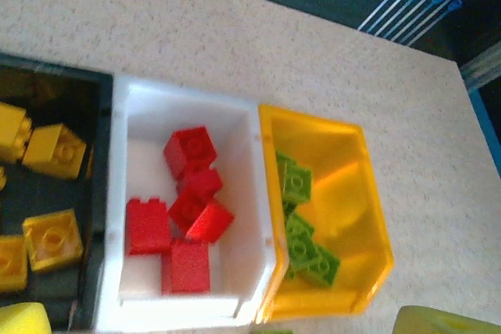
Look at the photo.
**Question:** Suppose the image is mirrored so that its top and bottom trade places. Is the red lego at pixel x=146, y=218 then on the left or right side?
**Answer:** left

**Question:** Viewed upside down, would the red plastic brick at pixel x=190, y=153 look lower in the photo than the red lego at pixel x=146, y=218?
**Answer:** yes

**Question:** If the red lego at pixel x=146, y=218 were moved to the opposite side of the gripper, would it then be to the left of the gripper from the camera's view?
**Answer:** no

